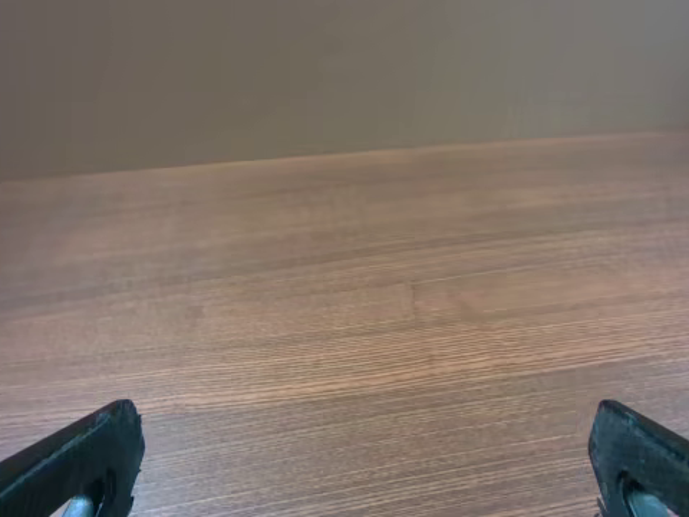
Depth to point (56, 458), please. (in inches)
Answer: 2.9 in
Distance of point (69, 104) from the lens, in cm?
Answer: 53.6 cm
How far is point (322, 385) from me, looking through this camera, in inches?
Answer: 11.6 in
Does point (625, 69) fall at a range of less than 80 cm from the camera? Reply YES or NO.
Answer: YES
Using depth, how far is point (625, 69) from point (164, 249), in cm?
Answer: 57.7 cm
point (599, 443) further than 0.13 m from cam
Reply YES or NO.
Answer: NO
